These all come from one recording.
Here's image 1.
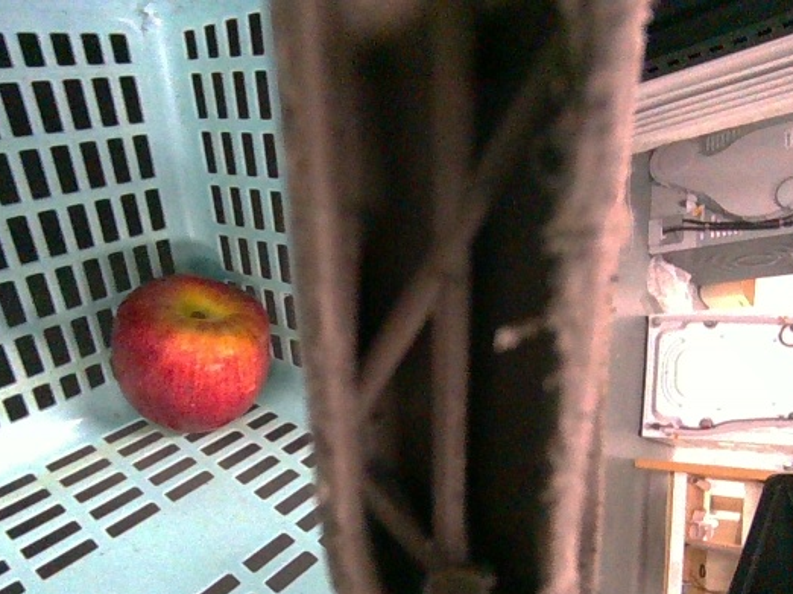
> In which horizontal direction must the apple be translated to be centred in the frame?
Right
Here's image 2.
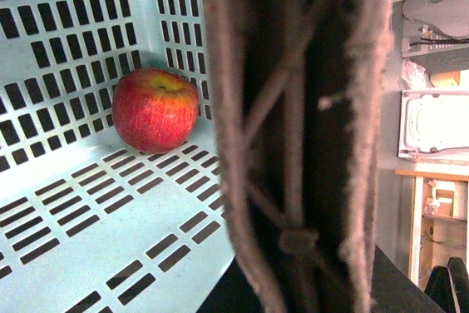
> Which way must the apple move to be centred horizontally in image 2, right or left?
Right
